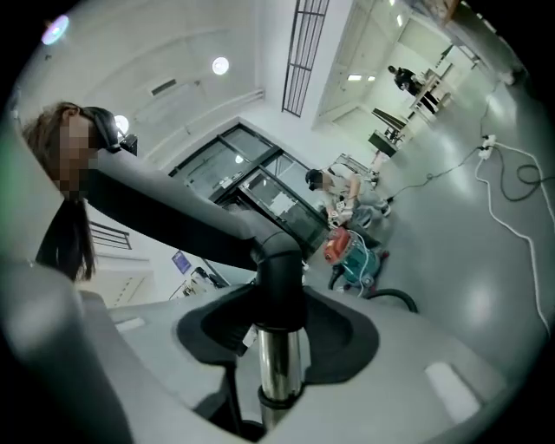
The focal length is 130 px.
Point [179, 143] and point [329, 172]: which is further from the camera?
point [179, 143]

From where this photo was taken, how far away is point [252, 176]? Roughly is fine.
11 ft

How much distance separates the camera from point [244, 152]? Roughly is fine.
12 ft

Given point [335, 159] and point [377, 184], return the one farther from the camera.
point [335, 159]

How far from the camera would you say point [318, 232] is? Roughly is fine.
10 ft

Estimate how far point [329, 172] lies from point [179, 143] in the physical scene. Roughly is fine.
14 ft

